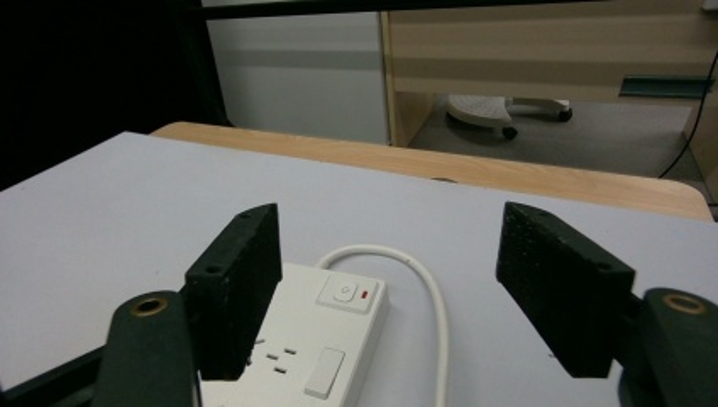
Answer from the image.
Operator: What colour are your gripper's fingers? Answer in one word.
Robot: Black
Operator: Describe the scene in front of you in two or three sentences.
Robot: A white power strip with switches and a curved white cable lies between my two open gripper fingers on a table with a pale surface and a wooden edge. Behind the table are light wood furniture panels and a grey floor. Part of a wheeled base can be seen on the floor in the background.
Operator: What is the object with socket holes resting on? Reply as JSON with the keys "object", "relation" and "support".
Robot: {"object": "power strip", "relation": "on", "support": "table"}
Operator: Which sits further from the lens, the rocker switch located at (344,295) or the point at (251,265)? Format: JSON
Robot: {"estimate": "rocker switch located at (344,295)"}
